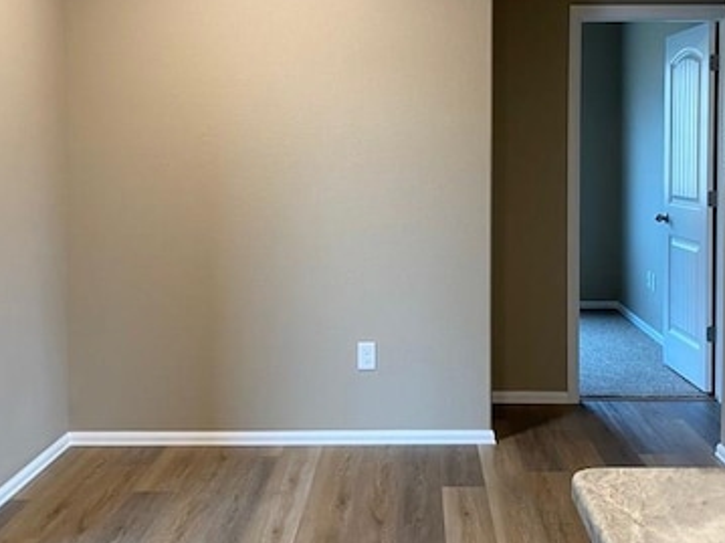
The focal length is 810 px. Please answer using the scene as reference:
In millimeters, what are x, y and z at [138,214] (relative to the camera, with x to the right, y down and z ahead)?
(-974, -257, 3651)

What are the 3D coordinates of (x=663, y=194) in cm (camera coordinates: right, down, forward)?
(196, -50, 507)

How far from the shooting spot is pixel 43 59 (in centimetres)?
340

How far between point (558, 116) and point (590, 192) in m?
2.86

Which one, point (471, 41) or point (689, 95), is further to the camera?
point (689, 95)

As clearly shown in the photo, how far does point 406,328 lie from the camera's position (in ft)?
11.9

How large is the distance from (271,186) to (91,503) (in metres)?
1.41

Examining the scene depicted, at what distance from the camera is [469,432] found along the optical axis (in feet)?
12.0

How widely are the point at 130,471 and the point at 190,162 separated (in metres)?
1.30

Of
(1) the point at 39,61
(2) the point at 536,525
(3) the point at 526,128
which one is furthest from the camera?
(3) the point at 526,128

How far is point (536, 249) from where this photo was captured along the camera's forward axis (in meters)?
4.10

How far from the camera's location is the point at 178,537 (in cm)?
285

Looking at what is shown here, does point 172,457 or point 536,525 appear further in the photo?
point 172,457

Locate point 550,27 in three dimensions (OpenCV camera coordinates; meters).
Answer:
(0.95, -1.24, 3.94)

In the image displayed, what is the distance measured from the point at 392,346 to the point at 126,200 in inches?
52.5

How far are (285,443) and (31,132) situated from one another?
1.68 m

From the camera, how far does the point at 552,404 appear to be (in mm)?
4173

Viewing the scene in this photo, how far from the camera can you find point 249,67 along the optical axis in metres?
3.51

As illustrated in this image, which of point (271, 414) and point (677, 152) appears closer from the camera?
point (271, 414)

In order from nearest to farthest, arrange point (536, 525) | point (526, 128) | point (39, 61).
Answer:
point (536, 525) < point (39, 61) < point (526, 128)

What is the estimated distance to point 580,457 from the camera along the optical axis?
3.43 meters

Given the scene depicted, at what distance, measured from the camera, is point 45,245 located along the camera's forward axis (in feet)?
11.5

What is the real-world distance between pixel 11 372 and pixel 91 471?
21.2 inches
